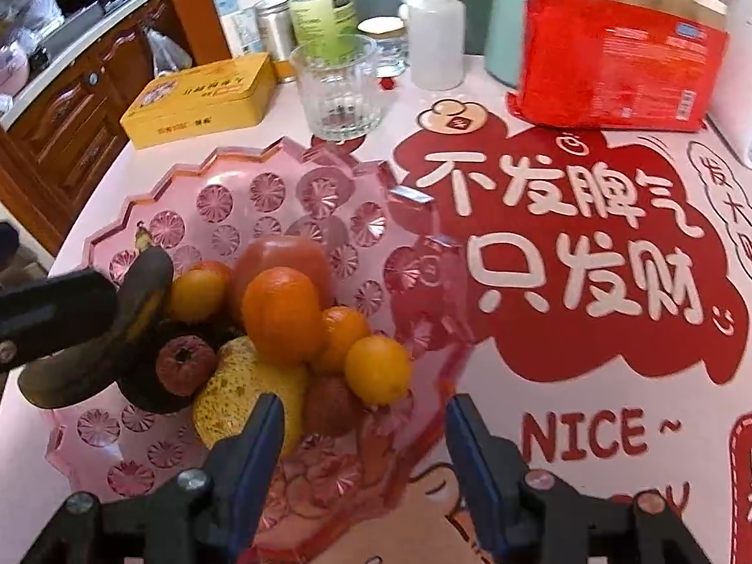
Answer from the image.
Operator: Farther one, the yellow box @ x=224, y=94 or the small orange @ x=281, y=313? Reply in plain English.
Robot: Ranking the yellow box @ x=224, y=94 and the small orange @ x=281, y=313 by depth, the farther comes out as the yellow box.
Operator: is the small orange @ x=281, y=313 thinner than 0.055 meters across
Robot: Yes.
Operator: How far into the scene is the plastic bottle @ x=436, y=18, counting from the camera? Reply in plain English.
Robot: By my estimate, the plastic bottle @ x=436, y=18 is 0.332 meters from the camera.
